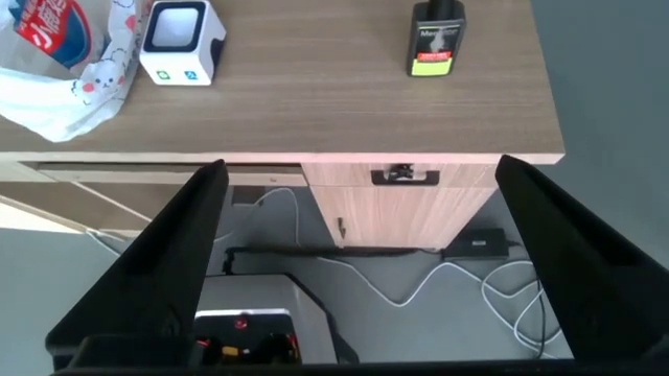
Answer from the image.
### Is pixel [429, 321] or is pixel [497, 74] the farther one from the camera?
pixel [429, 321]

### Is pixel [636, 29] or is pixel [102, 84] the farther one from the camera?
pixel [636, 29]

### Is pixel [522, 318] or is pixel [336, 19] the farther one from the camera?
pixel [522, 318]

